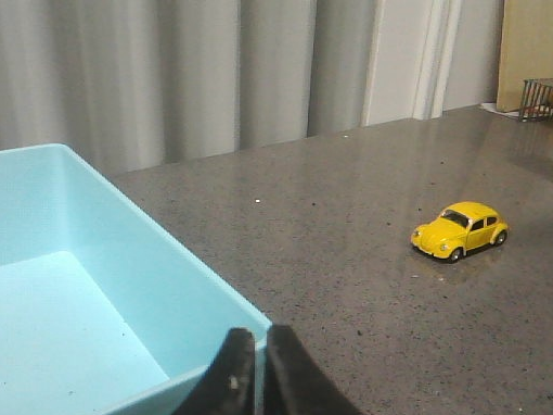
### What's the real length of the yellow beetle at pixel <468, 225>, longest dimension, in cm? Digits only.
8.8

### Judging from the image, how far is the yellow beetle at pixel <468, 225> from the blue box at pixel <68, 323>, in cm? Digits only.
36.9

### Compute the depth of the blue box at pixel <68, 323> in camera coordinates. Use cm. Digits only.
39.2

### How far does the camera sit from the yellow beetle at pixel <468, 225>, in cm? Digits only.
51.5

